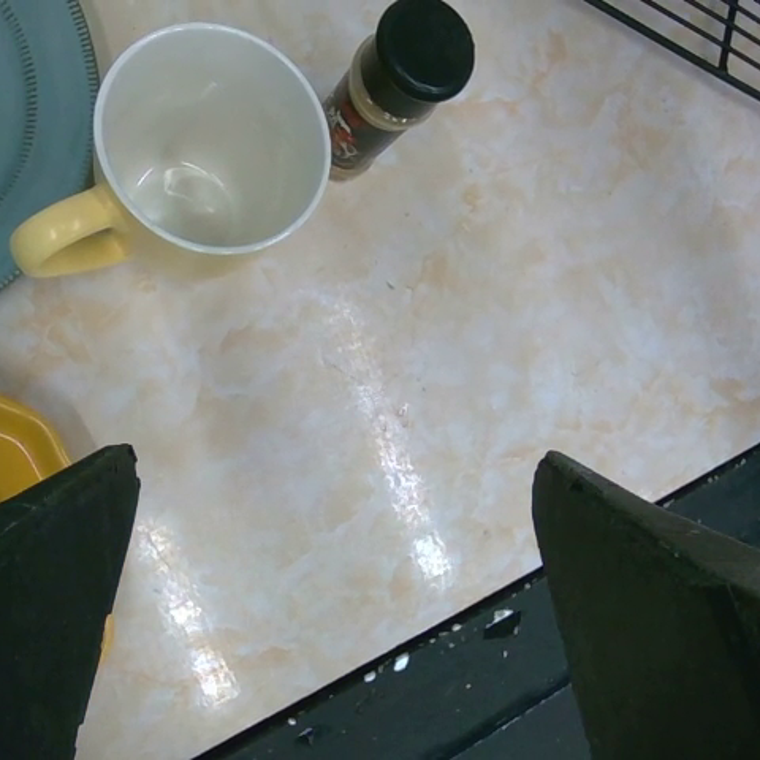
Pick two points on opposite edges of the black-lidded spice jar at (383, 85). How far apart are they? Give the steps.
True size ~ 3.6 cm
Endpoints: (355, 57), (420, 122)
Apparent size = sqrt((420 - 355)**2 + (122 - 57)**2) = 92 px
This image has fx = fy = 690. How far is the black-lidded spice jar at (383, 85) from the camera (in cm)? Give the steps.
Depth = focal length * true size / apparent size = 690 * 3.6 / 92 = 27.0 cm
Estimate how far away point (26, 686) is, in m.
0.099
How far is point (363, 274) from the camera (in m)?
0.358
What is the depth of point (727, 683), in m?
0.074
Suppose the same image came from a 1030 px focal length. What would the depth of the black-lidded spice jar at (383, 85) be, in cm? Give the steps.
Depth = focal length * true size / apparent size = 1030 * 3.6 / 92 = 40.3 cm
